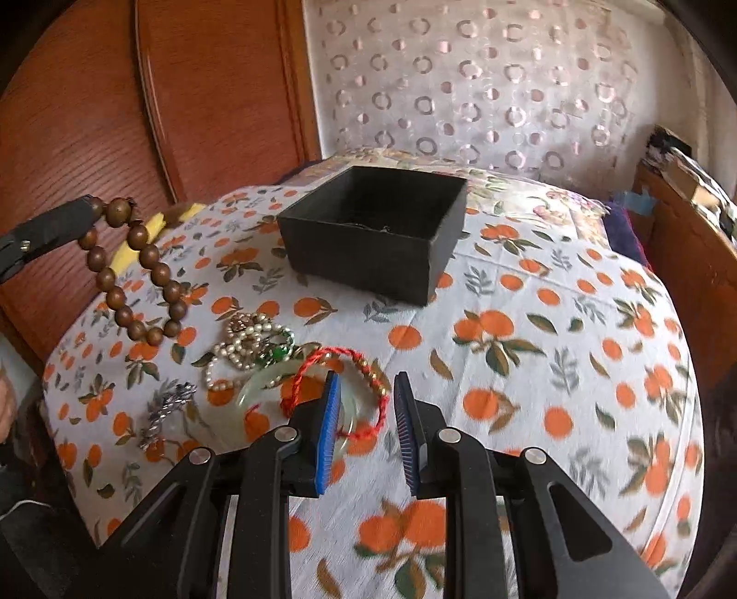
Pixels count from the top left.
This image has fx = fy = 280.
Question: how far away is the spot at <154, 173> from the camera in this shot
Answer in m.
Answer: 0.643 m

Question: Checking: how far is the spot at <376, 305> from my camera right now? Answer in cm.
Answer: 21.0 cm

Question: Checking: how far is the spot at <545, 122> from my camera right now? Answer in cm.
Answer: 128.2 cm

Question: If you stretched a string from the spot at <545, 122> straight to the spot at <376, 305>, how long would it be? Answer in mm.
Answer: 2009 mm

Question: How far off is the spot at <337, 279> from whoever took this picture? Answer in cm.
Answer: 22.7 cm

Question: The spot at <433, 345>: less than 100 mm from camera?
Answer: no

